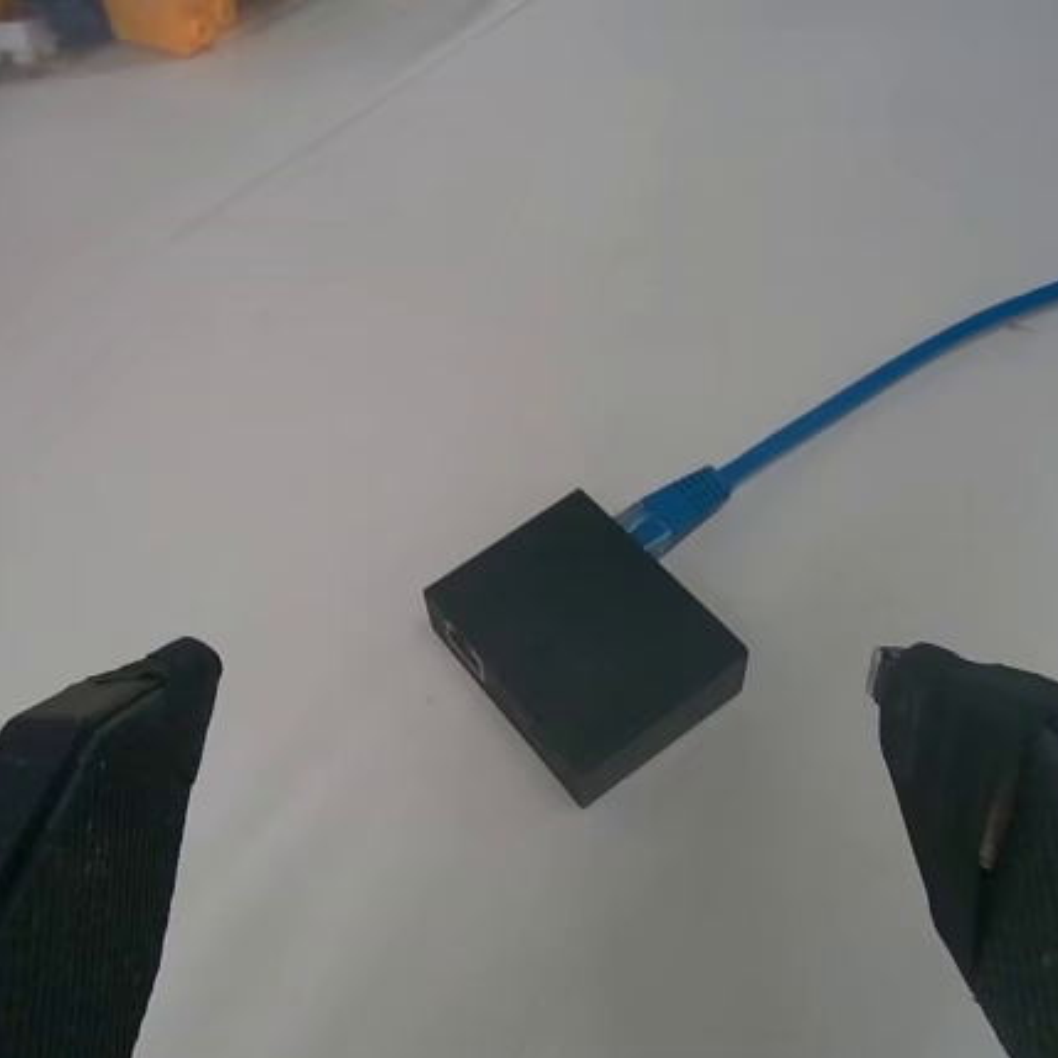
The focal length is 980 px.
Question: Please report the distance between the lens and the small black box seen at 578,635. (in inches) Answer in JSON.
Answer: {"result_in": 8}

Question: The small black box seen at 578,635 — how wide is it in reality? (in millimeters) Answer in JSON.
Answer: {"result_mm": 53}

